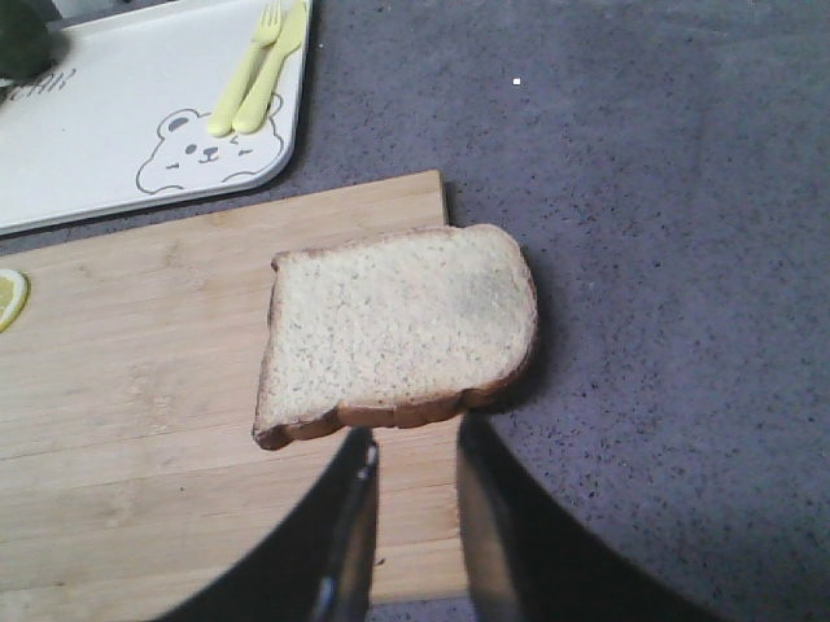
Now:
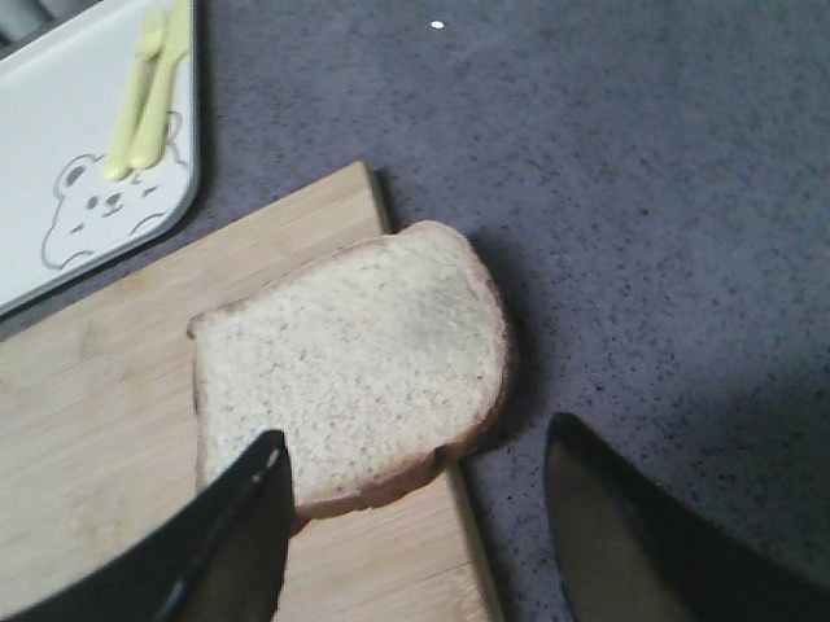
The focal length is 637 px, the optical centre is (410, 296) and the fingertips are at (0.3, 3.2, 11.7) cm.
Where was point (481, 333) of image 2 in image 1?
[516, 315]
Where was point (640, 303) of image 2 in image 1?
[639, 331]
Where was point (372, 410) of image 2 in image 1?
[418, 352]
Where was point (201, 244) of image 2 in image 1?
[286, 203]
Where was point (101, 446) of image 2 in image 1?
[171, 336]
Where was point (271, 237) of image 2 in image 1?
[350, 211]
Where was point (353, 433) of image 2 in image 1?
[399, 365]
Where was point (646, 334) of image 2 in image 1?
[639, 355]
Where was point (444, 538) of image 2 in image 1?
[449, 461]
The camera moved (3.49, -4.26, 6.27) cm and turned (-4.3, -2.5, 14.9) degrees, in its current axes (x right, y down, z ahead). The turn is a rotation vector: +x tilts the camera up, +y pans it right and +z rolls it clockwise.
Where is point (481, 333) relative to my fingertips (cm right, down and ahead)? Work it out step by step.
Same point in image 1: (516, 315)
Lens distortion: small
With the camera's turn undone = (516, 315) rotated by (4.3, 2.5, -14.9) degrees = (540, 236)
Parallax in y = 236 − 333 = -97 px
Pixels from centre = 236 − 296 = -60 px
Depth = (focal length × move down − pixels from centre × move ahead) / parallax = (637 × (-4.26) − (-60) × 6.27) / (-97) = (-2713.62 − (-376.2)) / (-97) = -2337.42 / (-97) = 24.1 cm
Right of the camera = (x − centre x) × depth / focal length = (481 − 410) × 24.1 / 637 = 2.7 cm
Down from the camera = (y − centre y) × depth / focal length = (333 − 296) × 24.1 / 637 = 1.4 cm
Offset = (right, down, depth) − fingertips = (2.7, 1.4, 24.1) − (0.3, 3.2, 11.7) = (2.4, -1.8, 12.4) cm
Between the fingers? no
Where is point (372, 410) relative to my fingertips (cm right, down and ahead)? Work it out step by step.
Same point in image 1: (418, 352)
Lens distortion: small
With the camera's turn undone = (418, 352) rotated by (4.3, 2.5, -14.9) degrees = (453, 297)
Parallax in y = 297 − 410 = -113 px
Pixels from centre = 297 − 296 = 1 px
Depth = (focal length × move down − pixels from centre × move ahead) / parallax = (637 × (-4.26) − 1 × 6.27) / (-113) = (-2713.62 − 6.27) / (-113) = -2719.89 / (-113) = 24.1 cm
Right of the camera = (x − centre x) × depth / focal length = (372 − 410) × 24.1 / 637 = -1.4 cm
Down from the camera = (y − centre y) × depth / focal length = (410 − 296) × 24.1 / 637 = 4.3 cm
Offset = (right, down, depth) − fingertips = (-1.4, 4.3, 24.1) − (0.3, 3.2, 11.7) = (-1.7, 1.1, 12.4) cm
Between the fingers? no
